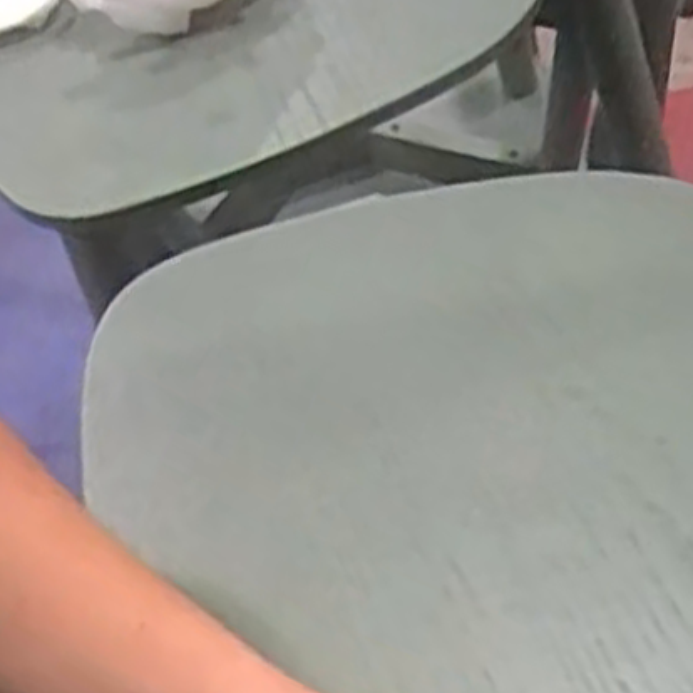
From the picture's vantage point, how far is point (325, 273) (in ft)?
2.09

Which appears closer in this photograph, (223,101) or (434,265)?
(434,265)

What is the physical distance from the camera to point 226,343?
0.62 m

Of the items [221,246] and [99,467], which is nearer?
[99,467]

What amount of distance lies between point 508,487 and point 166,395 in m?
0.17

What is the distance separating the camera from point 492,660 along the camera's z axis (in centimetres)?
52.2

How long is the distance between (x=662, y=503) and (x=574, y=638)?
0.08 metres

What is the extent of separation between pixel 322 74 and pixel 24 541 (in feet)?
1.23

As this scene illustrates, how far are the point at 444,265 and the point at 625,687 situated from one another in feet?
0.75

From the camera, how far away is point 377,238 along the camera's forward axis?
643 mm

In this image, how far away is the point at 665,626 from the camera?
1.724 feet

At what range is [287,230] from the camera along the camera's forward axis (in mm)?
641

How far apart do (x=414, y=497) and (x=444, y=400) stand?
54 mm

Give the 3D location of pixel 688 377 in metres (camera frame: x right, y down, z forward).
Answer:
(0.167, 0.015, 0.589)

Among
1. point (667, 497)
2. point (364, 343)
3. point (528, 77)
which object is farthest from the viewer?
point (528, 77)

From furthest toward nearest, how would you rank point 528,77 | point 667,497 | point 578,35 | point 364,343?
point 528,77, point 578,35, point 364,343, point 667,497

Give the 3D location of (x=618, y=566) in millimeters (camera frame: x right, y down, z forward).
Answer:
(122, 98, 547)

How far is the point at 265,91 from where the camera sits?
0.72 m

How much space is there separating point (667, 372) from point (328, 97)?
0.25 m

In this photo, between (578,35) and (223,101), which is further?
(578,35)

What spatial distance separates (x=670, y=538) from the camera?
1.804 feet

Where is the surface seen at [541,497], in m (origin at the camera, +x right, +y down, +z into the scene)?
(0.091, 0.070, 0.570)

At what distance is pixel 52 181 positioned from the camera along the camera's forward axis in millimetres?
681
